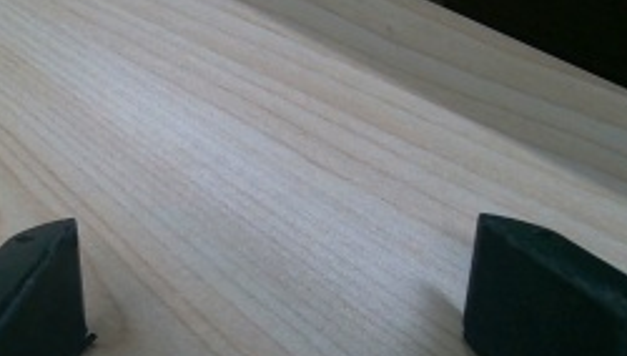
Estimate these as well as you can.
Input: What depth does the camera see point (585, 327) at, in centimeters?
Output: 7.1 centimeters.
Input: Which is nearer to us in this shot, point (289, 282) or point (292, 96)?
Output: Point (289, 282).
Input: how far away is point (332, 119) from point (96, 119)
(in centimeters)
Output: 5.6 centimeters.
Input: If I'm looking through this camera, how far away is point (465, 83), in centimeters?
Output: 14.3 centimeters.
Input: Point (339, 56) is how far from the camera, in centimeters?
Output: 14.3 centimeters.
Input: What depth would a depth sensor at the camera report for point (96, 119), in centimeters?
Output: 12.4 centimeters.
